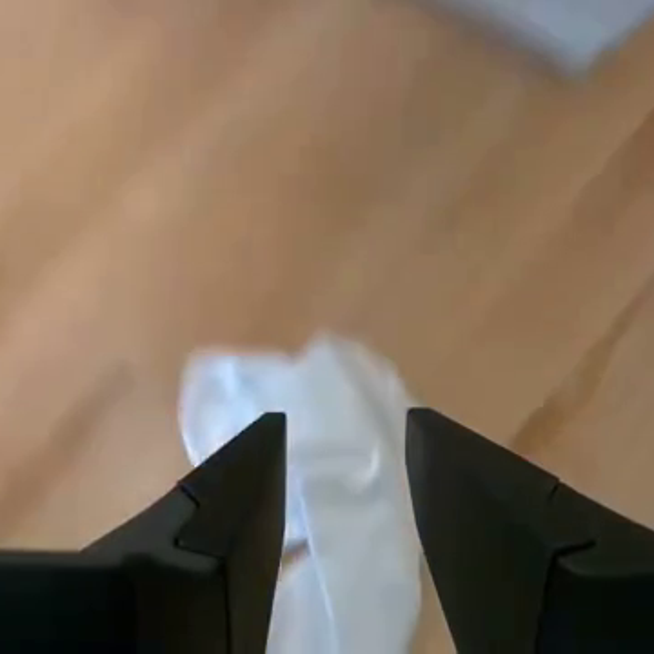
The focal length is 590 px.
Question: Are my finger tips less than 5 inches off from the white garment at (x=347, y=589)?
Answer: nope

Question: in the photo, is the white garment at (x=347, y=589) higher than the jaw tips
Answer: nope

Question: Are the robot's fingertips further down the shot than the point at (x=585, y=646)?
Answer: nope

